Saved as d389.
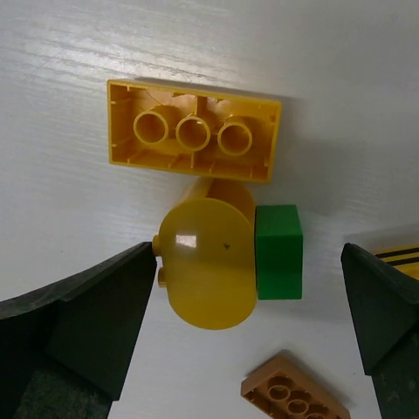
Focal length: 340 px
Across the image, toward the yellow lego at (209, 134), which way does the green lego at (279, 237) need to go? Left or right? Left.
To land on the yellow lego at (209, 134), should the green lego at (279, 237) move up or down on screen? Up.
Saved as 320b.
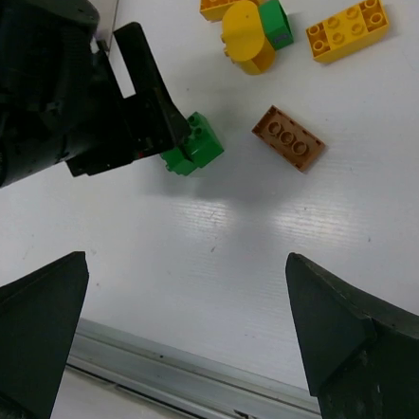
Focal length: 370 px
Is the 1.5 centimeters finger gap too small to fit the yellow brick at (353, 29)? Yes.
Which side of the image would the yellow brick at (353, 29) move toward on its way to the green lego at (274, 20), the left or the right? Left.
